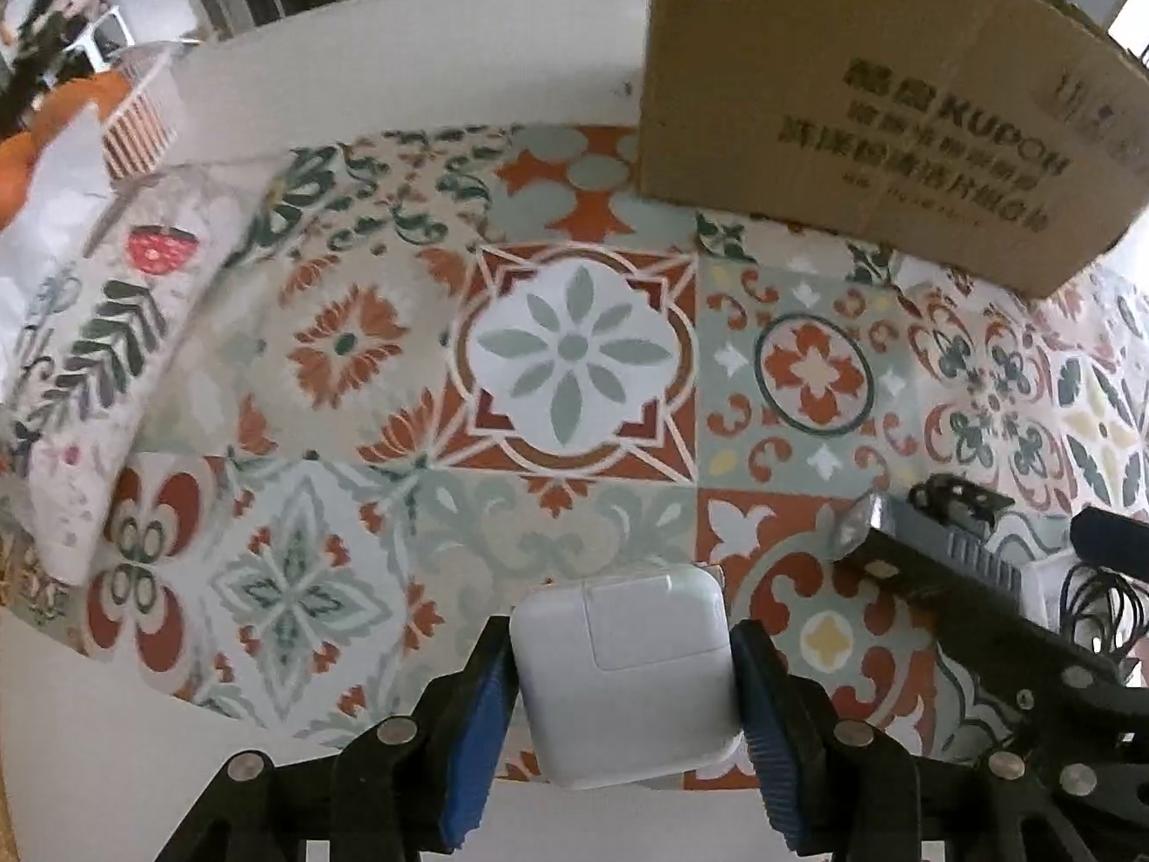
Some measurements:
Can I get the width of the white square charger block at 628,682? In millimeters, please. 41mm.
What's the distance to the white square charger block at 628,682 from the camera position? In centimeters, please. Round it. 10cm.
